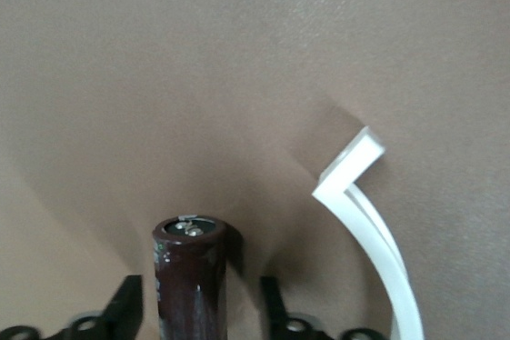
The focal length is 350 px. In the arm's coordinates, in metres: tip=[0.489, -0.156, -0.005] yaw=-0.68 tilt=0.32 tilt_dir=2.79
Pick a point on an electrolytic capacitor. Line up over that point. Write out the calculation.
Electrolytic capacitor: at (192, 306)
Where the gripper would land: (199, 306)
Gap right in the image ≈ 0.009 m
Gap up in the image ≈ 0.019 m
Image right, in the arm's axes = (cos(yaw), sin(yaw)) = (cos(-0.68), sin(-0.68)) = (0.778, -0.629)
Image up, in the arm's axes = (-sin(yaw), cos(yaw)) = (0.629, 0.778)
Move = gap right × image right + gap up × image up = 0.009 × (0.778, -0.629) + 0.019 × (0.629, 0.778) = (0.019, 0.009) m
Goal = tip + move = (0.489, -0.156) + (0.019, 0.009) = (0.508, -0.147) m
Length of the move = √(0.019² + 0.009²) = 0.021 m
Lined up before moving (within 0.02 m)? 0.021 ≥ 0.02, so no
